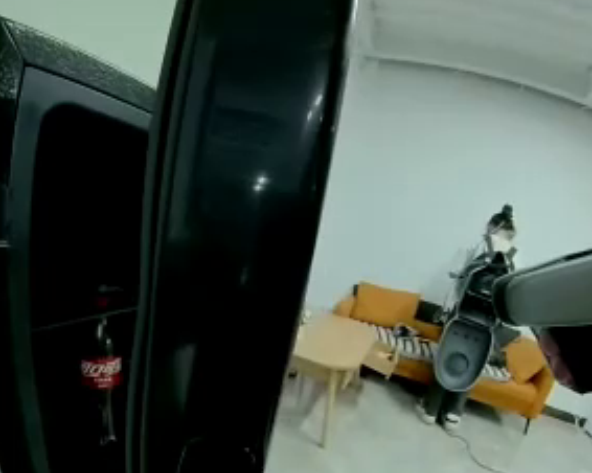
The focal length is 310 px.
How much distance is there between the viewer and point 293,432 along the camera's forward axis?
4.520ft

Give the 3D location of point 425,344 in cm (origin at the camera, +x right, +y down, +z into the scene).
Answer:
(97.6, 74.9, 217.8)

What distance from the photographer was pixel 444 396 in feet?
5.83

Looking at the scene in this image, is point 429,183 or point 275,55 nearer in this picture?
point 275,55

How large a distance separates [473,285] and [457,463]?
104.2 centimetres

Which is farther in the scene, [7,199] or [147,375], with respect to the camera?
[7,199]

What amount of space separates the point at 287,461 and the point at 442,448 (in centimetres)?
95.7

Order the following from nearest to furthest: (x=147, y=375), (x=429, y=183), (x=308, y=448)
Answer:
(x=147, y=375) < (x=308, y=448) < (x=429, y=183)

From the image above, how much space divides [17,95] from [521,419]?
3.11 m

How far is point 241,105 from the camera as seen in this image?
0.301 feet

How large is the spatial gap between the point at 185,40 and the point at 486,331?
2.15 metres

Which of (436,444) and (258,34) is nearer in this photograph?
(258,34)

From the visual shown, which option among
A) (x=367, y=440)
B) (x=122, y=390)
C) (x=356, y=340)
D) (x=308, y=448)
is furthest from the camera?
(x=356, y=340)

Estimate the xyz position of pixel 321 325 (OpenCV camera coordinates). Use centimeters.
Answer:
(15.8, 52.5, 184.4)

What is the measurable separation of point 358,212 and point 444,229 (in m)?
0.74

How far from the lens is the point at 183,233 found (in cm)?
8.8

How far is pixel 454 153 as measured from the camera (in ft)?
8.66

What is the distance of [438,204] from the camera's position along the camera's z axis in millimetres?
2656

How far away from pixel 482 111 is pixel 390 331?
200.4cm

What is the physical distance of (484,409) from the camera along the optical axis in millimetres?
2075

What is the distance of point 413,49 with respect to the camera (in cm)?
266.8

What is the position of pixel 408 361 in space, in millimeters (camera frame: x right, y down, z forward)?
(792, 809, 1995)

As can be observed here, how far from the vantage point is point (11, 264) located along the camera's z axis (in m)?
0.12
